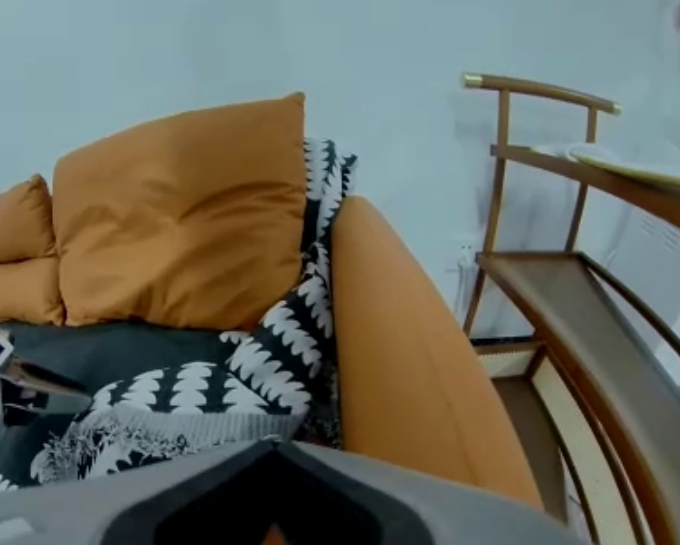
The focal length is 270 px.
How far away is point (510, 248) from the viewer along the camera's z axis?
0.678m

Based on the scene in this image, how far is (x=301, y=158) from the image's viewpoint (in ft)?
1.332

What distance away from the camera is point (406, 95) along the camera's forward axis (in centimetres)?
50.3

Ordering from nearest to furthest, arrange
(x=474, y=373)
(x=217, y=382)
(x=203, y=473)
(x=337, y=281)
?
(x=203, y=473) < (x=474, y=373) < (x=217, y=382) < (x=337, y=281)

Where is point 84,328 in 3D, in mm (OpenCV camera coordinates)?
(-474, 94, 365)

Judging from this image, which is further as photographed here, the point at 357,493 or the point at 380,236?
the point at 380,236

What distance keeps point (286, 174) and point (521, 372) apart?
857mm

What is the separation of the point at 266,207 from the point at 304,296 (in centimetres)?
13.8

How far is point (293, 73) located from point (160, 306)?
0.481 meters

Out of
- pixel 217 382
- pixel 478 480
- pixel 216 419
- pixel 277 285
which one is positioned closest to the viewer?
pixel 478 480

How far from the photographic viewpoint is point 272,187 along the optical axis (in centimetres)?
38.0

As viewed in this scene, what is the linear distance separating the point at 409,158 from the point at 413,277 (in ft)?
1.268

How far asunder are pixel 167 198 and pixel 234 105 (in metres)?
0.178

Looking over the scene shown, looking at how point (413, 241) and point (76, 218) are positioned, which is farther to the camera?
point (413, 241)

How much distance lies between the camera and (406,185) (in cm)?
59.2

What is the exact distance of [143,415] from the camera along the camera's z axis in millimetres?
212

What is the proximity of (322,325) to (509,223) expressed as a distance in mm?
557

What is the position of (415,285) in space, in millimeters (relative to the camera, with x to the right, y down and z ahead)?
(71, 11, 260)

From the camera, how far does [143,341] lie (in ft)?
1.149

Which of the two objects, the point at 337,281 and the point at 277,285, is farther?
the point at 277,285

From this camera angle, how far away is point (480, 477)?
0.107 metres

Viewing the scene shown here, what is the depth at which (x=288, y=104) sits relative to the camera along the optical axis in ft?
1.283

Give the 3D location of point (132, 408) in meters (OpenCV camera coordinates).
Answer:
(-0.219, 0.145, 0.217)
